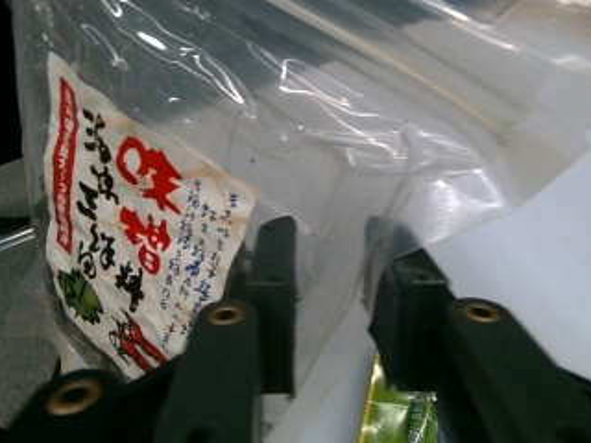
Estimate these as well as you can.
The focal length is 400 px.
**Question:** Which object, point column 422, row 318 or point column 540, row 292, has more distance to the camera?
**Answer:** point column 540, row 292

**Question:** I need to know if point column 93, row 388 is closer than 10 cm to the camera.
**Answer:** yep

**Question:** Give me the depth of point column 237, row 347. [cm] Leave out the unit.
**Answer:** 6.4

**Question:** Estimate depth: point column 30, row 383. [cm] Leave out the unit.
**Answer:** 98.8

